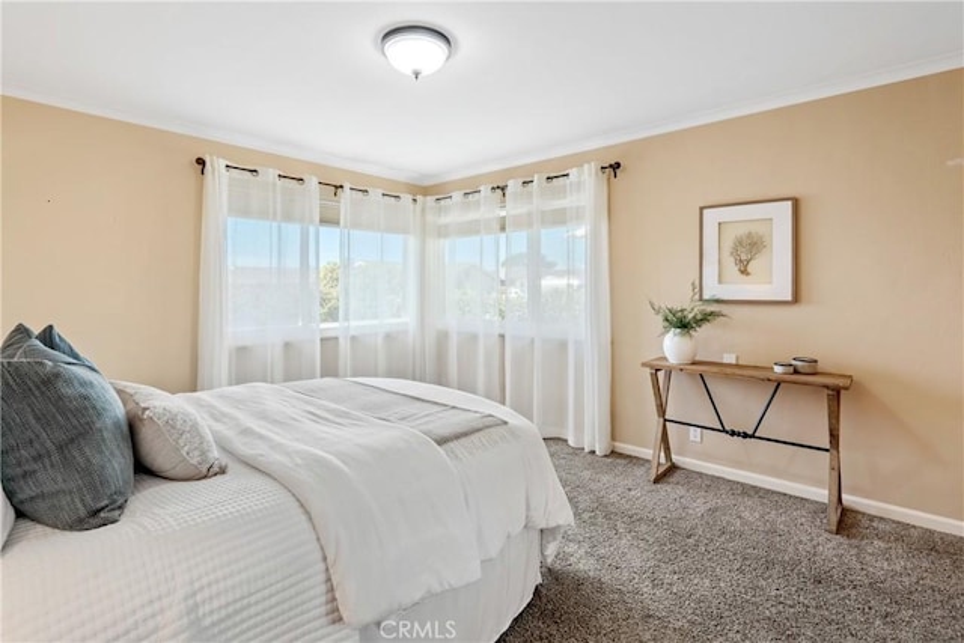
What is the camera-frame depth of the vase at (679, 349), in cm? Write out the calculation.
Edge pixels: (679, 329), (679, 364)
Physical size parallel to the image plane ≈ 23.4 cm
Size in pixels = 364 − 329 = 35 px
Focal length ≈ 480 px
Depth = focal length × physical size / size in pixels = 480 × 23.4 / 35 = 320.9 cm
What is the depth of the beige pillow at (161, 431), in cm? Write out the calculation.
Edge pixels: (110, 381), (226, 470)
Physical size parallel to the image plane ≈ 42.6 cm
Size in pixels = √((226 − 110)² + (470 − 381)²) = 146 px
Depth = focal length × physical size / size in pixels = 480 × 42.6 / 146 = 140.1 cm
